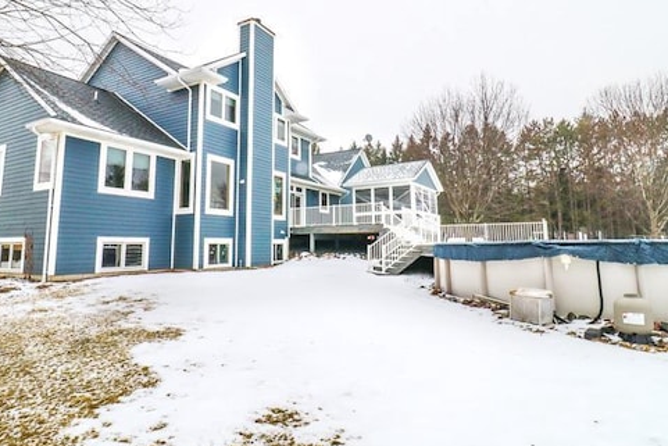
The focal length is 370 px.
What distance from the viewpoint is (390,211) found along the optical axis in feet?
51.4

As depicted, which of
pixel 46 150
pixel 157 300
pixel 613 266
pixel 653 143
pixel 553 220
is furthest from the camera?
pixel 553 220

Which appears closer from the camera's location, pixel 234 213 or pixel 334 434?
pixel 334 434

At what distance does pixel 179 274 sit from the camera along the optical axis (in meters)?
10.5

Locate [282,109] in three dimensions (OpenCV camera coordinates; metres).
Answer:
(-2.30, -5.08, 15.98)

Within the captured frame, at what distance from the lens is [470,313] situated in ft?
22.1

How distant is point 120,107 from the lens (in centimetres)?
1270

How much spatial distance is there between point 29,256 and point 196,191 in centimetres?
460

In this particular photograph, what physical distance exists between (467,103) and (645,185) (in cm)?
1075

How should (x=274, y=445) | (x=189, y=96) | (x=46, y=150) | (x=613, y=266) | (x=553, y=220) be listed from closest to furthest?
(x=274, y=445), (x=613, y=266), (x=46, y=150), (x=189, y=96), (x=553, y=220)

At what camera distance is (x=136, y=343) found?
4.39m

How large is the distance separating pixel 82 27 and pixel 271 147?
1170 cm

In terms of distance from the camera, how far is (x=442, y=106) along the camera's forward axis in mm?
22247

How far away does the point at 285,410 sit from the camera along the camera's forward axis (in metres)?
2.83

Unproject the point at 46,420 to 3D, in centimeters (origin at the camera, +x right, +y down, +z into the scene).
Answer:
(-195, 132, 256)

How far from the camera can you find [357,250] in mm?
19072

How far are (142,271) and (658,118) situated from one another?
26.5 metres

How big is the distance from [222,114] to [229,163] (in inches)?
69.7

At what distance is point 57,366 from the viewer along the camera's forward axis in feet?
11.8

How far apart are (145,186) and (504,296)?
10278 millimetres

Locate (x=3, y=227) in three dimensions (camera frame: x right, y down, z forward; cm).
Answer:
(-966, 9, 1055)

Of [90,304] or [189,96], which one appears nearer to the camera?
[90,304]

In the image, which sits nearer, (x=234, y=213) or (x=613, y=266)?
(x=613, y=266)
